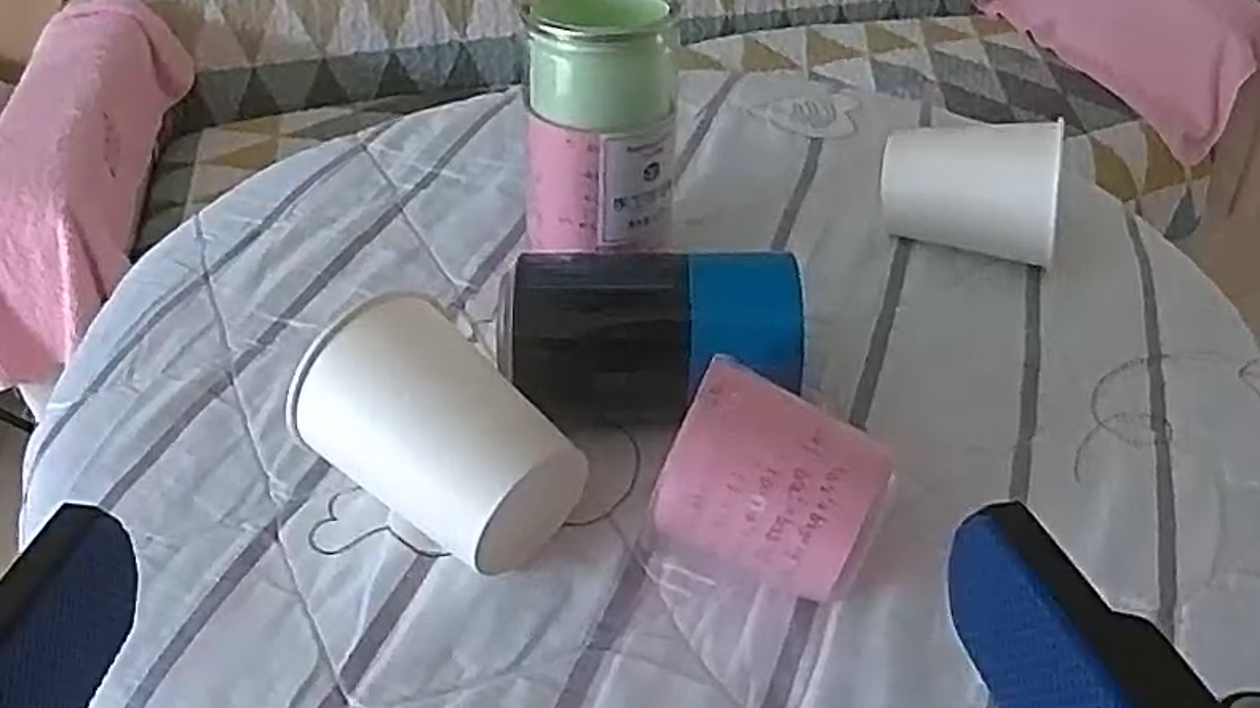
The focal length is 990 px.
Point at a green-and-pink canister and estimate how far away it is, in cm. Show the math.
Pixel: (601, 112)
Endpoints: (527, 117), (674, 117)
Size in the image = 674 - 527 = 147 px
True size ≈ 6.1 cm
Depth = focal length · true size / size in the image = 990 · 6.1 / 147 = 41.1 cm
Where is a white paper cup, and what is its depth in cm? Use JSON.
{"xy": [431, 432], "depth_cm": 30.7}
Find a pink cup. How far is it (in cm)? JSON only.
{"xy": [768, 480], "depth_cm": 28.1}
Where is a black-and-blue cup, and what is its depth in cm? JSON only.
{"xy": [657, 328], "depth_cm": 34.9}
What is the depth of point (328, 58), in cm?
141.1
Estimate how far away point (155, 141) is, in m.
1.268
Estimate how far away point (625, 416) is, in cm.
36.3
